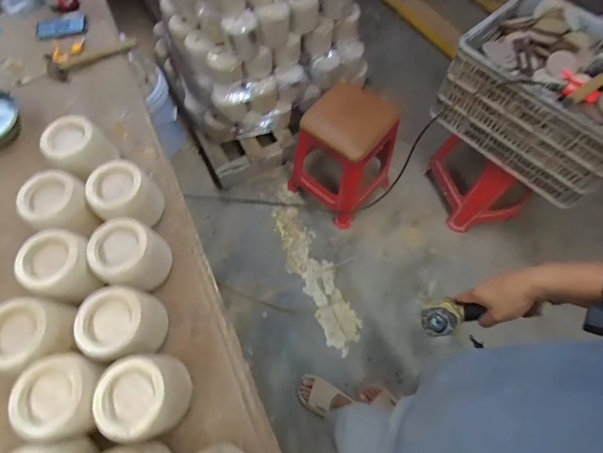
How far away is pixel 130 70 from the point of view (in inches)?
39.93

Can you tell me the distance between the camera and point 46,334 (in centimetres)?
61.8

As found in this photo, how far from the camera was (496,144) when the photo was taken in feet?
3.470

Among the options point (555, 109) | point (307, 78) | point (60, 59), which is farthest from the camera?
point (307, 78)

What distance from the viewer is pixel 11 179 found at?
2.843 feet

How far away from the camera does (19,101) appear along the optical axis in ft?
3.012

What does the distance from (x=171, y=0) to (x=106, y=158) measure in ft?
2.806

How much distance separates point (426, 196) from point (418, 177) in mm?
92

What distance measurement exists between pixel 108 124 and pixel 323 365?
3.473ft

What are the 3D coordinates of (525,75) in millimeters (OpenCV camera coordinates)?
(589, -395, 884)

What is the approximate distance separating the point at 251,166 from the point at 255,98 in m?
0.286

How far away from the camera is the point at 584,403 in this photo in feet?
0.835

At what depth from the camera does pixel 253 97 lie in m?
1.372

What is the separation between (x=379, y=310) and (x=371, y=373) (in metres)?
0.238

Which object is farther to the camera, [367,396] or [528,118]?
[367,396]

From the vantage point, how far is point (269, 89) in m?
1.370

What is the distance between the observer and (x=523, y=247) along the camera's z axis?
1.429 m

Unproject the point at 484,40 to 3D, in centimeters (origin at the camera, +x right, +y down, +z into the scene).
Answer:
(53.4, -54.4, 98.3)

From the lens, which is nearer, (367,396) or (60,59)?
(60,59)

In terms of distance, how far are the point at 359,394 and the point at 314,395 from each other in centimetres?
16.7

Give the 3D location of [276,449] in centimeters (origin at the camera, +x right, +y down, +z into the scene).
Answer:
(-4.7, 43.0, 65.0)

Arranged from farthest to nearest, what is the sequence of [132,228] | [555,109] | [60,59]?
[60,59], [555,109], [132,228]

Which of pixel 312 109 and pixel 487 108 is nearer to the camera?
pixel 487 108
